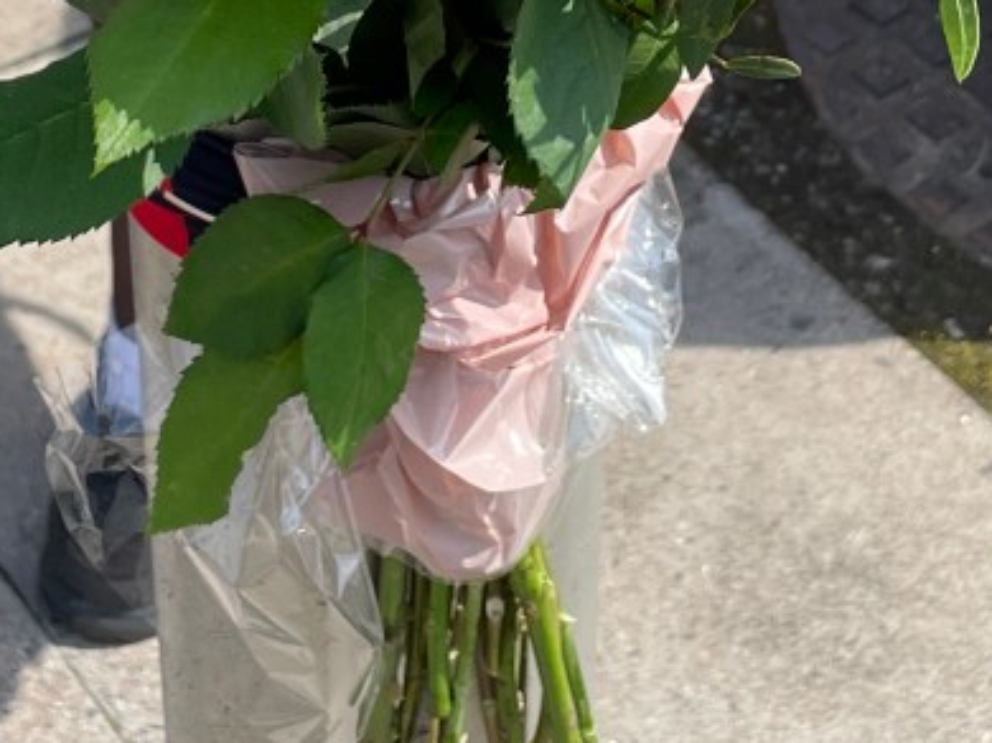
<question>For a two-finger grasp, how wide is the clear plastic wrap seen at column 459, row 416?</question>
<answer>0.14 m</answer>
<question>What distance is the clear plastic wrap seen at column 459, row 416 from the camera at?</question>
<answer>1.09 m</answer>
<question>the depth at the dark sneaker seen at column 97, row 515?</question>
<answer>1.55 m</answer>
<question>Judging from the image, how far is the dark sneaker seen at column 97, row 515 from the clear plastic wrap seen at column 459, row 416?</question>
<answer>0.49 m</answer>
